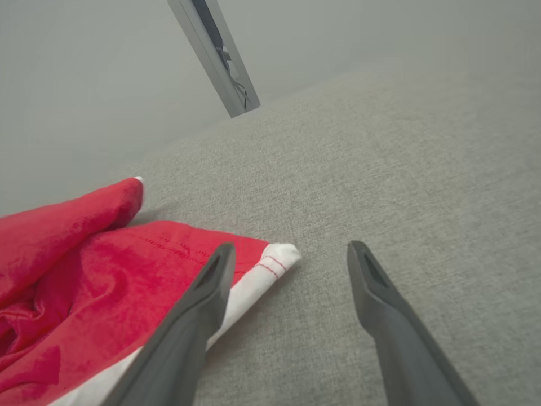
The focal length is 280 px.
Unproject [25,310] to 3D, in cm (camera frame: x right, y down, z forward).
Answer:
(-13.0, 5.7, 15.0)

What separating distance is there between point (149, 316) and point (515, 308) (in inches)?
5.89

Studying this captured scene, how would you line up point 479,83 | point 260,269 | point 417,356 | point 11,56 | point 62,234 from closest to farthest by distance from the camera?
point 417,356 < point 260,269 < point 62,234 < point 479,83 < point 11,56

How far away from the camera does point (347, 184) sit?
0.159 metres

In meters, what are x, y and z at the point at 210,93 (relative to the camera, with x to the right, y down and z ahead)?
(-0.121, -0.221, 0.570)

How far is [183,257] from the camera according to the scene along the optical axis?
151mm

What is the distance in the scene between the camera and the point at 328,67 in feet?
1.852

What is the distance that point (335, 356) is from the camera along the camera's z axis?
0.100m

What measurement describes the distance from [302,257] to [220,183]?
3.98 inches

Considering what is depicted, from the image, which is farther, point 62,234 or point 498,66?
point 498,66

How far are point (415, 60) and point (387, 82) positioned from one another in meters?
0.046

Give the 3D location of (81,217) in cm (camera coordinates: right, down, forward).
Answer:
(-10.7, 0.9, 16.3)

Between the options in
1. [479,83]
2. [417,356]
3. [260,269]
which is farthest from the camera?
[479,83]

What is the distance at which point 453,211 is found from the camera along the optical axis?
122 millimetres

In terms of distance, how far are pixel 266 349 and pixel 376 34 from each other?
601 millimetres

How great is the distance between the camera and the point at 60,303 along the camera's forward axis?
15.6cm

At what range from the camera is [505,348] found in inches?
3.29

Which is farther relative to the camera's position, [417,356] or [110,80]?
[110,80]

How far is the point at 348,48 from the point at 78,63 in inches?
19.71

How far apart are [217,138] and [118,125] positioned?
1.370 feet

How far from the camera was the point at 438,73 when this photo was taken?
218 millimetres

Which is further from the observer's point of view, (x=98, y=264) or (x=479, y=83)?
(x=479, y=83)

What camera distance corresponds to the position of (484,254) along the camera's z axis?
105mm
